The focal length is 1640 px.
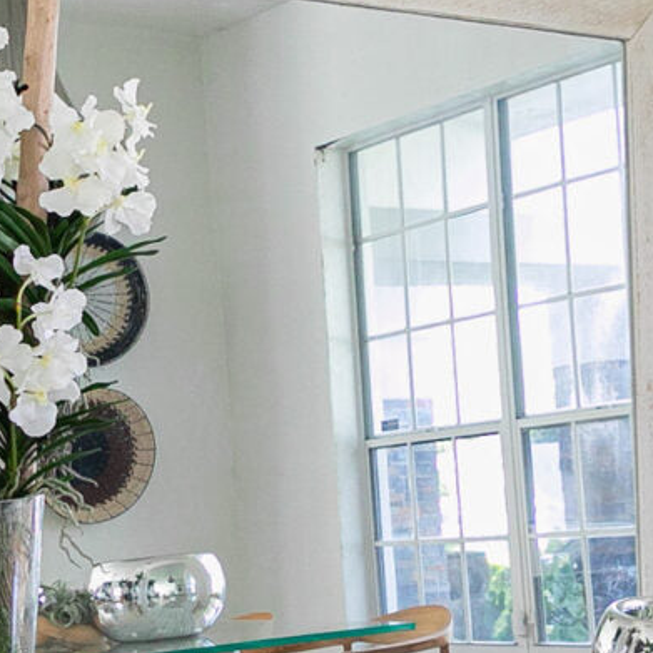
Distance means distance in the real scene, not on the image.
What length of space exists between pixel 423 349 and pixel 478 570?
56 cm

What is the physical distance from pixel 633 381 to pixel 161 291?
53.9 inches

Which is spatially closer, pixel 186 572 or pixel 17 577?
pixel 17 577

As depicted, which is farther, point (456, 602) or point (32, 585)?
point (456, 602)

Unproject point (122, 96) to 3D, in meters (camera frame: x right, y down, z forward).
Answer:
(-0.35, -0.40, 2.94)

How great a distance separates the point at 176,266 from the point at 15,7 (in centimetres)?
62

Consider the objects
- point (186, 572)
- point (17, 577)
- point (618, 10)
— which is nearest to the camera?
point (17, 577)

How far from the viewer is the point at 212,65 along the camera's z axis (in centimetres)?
363

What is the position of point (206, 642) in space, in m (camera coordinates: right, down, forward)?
(-0.26, 0.69, 3.57)

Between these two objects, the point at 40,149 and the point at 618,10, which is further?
the point at 618,10

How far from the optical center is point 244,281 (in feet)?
12.0

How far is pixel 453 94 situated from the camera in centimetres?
400

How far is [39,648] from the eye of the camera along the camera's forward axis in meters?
3.36

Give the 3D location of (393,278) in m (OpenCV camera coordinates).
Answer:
(0.16, -0.11, 3.89)

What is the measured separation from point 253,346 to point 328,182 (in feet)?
1.39

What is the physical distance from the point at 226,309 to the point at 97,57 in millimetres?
602

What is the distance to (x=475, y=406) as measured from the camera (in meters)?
4.00

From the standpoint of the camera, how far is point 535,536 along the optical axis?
4.11 m

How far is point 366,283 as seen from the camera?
3.85m

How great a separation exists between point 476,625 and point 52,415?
1.57 meters

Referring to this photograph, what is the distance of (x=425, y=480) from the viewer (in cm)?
392

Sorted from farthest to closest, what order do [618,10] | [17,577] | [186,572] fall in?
[618,10], [186,572], [17,577]

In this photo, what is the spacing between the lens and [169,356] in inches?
140
